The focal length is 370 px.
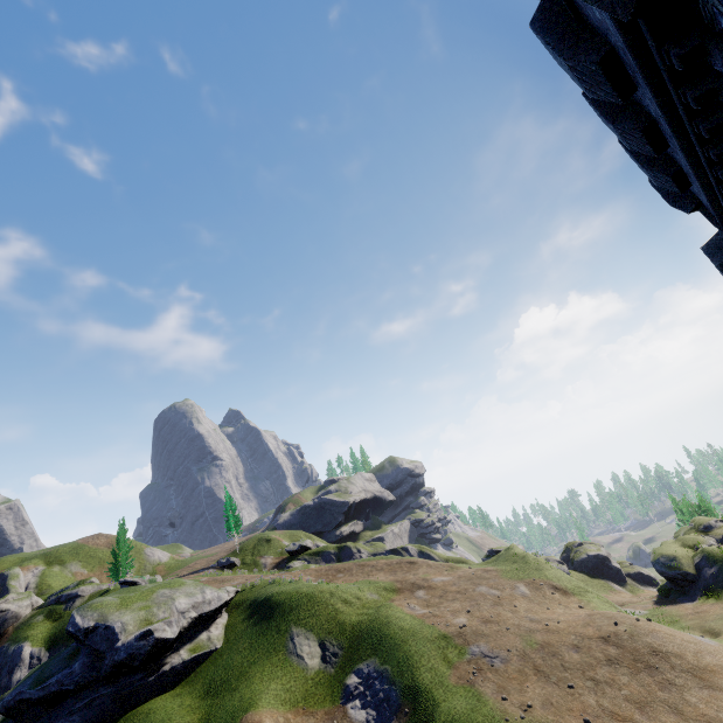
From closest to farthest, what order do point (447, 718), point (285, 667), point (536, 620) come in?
point (447, 718) < point (536, 620) < point (285, 667)

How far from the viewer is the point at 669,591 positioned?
31941mm

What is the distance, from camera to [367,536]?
75705mm

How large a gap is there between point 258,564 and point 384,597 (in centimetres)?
2968

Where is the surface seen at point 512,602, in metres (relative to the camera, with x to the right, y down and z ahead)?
(10.50, 16.78, 25.77)

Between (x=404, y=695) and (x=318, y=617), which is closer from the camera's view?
(x=404, y=695)

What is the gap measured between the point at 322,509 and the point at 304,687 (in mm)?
49498

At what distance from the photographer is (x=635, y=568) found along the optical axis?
157ft

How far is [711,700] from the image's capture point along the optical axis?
14560mm

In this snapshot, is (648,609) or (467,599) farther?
(648,609)

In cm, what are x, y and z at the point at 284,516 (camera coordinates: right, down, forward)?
(-1494, 3033, 7268)

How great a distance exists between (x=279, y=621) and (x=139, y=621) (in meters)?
9.87

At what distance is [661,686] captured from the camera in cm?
1570

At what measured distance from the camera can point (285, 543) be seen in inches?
2373

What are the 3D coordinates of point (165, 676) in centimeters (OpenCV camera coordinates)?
(-1412, 2276, 2695)

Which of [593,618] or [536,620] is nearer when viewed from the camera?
[593,618]

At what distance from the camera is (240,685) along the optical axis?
24367 millimetres

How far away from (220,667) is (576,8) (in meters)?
36.9

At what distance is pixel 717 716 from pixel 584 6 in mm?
22715

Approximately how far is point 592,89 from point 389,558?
43.4 m

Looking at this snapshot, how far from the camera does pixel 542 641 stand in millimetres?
20305

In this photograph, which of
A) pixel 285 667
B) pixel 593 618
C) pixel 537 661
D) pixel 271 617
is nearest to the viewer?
pixel 537 661

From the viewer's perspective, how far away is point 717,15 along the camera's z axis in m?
3.86
